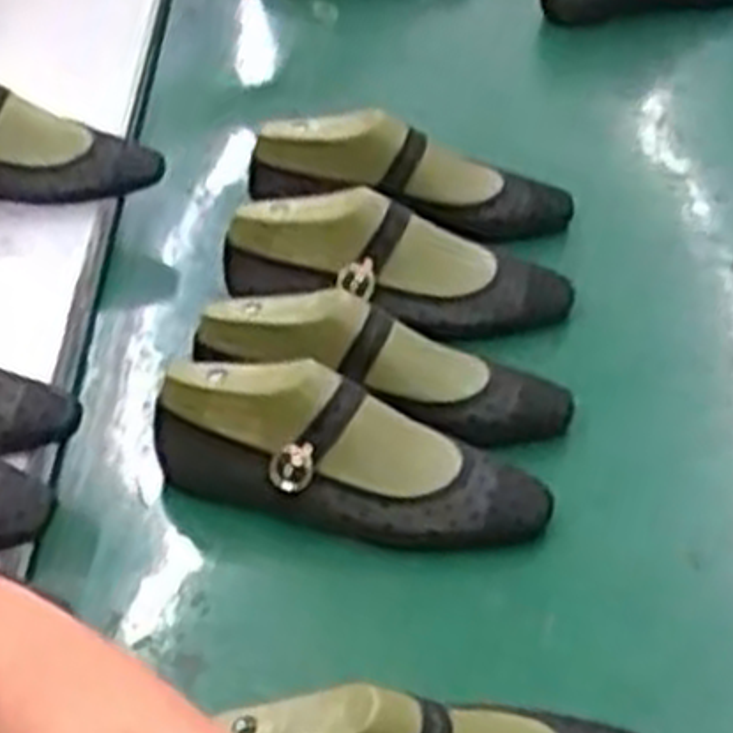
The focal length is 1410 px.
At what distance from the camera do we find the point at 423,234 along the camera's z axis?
3.811ft

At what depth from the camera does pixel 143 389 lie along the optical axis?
1.133m

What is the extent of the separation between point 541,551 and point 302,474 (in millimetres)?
172

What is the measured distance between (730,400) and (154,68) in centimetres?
110.2

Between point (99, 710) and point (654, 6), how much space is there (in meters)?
1.413

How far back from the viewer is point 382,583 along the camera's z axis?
94.9 cm

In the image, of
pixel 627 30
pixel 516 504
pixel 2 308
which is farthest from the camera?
pixel 627 30

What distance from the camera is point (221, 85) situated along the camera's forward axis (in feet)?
6.270

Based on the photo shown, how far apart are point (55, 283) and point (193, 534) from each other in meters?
0.303

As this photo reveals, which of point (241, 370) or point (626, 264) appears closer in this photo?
point (241, 370)

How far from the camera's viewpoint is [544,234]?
4.340 feet

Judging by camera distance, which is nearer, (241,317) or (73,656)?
(73,656)

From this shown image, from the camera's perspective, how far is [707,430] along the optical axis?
1072 millimetres

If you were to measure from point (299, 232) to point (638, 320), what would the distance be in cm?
29.1

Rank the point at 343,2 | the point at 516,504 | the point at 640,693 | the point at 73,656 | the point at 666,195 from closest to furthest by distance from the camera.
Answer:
the point at 73,656 → the point at 640,693 → the point at 516,504 → the point at 666,195 → the point at 343,2

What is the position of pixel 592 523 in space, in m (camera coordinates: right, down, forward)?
(0.159, 0.111, 0.993)

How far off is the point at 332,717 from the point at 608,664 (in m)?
0.235

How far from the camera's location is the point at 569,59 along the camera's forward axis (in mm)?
1695

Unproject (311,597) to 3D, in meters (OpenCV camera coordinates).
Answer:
(-0.038, 0.160, 0.965)

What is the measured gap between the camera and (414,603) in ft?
3.068

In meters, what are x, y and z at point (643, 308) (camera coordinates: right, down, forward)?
(0.234, -0.049, 1.198)

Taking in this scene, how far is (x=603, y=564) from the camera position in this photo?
0.965m
